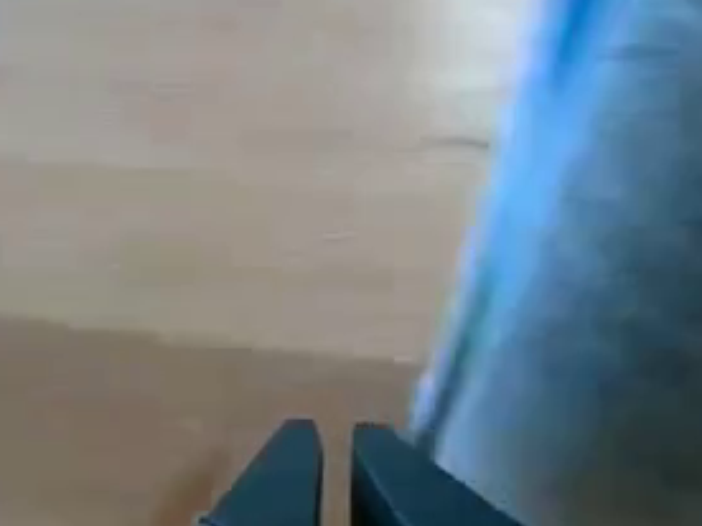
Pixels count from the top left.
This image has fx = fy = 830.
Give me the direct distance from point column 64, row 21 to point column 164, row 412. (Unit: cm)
12.4 centimetres.

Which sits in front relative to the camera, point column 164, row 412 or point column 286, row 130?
Point column 164, row 412.

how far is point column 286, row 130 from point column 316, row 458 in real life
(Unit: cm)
12.3 centimetres.

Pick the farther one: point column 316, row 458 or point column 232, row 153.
Point column 232, row 153.

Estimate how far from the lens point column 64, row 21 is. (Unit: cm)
22.2 centimetres.

